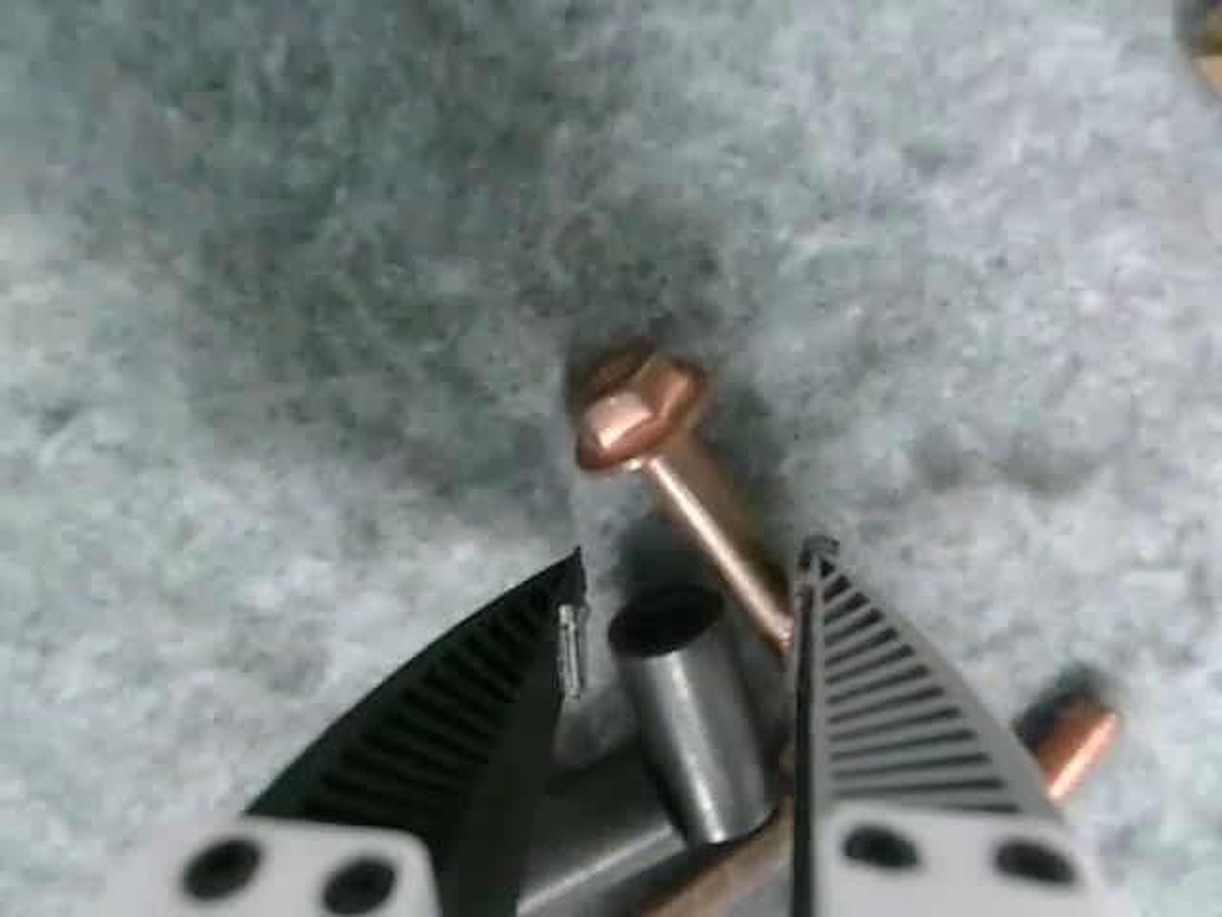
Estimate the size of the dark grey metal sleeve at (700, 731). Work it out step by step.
Real span: about 3.6 cm
Endpoints: (657, 591), (734, 838)
Apparent span = sqrt((734 - 657)^2 + (838 - 591)^2) = 259 px
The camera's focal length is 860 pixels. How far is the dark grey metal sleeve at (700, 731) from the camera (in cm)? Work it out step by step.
Distance from the camera = focal length * real span / apparent span = 860 * 3.6 / 259 = 12.0 cm
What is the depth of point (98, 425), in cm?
11.1
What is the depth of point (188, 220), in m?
0.105
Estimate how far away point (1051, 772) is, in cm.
14.1
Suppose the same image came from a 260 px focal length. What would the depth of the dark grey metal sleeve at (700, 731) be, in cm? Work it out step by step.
Distance from the camera = focal length * real span / apparent span = 260 * 3.6 / 259 = 3.6 cm
